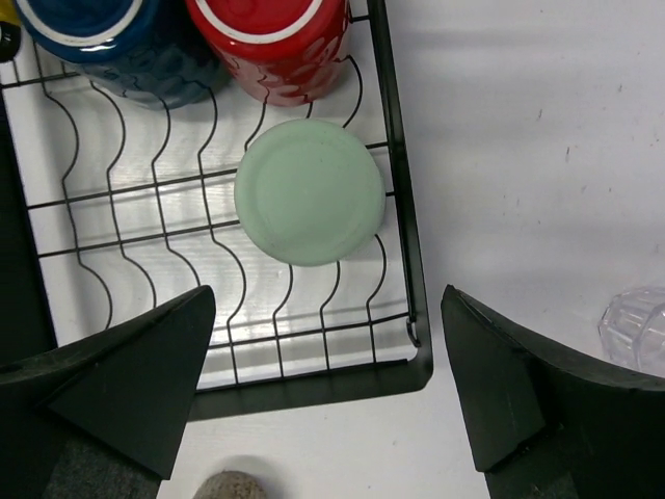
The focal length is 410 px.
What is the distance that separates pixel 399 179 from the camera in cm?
26.8

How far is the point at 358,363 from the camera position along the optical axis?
0.330 m

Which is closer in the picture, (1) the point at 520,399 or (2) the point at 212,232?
(1) the point at 520,399

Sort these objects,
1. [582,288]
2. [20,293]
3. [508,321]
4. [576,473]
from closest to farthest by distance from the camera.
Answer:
1. [576,473]
2. [508,321]
3. [20,293]
4. [582,288]

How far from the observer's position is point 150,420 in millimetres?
101

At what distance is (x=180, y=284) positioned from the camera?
1.083 ft

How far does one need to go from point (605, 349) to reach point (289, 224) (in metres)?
0.295

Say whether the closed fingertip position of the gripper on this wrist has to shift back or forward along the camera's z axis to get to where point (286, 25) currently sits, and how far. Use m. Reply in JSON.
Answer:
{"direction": "forward", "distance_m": 0.054}

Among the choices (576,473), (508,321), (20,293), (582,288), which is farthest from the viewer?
(582,288)

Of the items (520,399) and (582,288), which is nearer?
(520,399)

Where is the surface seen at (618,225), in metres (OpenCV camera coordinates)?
(0.218, -0.017, 0.316)

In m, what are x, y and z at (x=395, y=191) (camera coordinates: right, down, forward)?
(0.039, -0.039, 0.291)

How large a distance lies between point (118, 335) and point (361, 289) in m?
0.234

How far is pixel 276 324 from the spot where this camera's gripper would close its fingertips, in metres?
0.189

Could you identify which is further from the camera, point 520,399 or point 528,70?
point 528,70

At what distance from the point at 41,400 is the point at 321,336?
10.58 inches

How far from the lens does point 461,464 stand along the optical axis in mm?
337

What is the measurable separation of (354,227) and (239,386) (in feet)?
0.714

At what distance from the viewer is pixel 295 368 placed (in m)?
0.332

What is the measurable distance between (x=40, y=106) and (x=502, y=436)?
1.279 feet

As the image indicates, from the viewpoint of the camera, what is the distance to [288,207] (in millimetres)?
168

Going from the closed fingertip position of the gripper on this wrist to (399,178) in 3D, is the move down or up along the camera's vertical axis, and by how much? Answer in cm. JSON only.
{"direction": "up", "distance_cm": 6.4}

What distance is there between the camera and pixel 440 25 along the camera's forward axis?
1.008 feet

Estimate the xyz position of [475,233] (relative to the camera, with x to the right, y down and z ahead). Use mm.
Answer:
(106, -11, 320)

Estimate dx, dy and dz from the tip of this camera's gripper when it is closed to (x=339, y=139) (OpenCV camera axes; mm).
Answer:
(5, -62, 16)

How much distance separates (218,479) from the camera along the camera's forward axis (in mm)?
334

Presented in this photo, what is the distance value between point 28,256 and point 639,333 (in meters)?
0.438
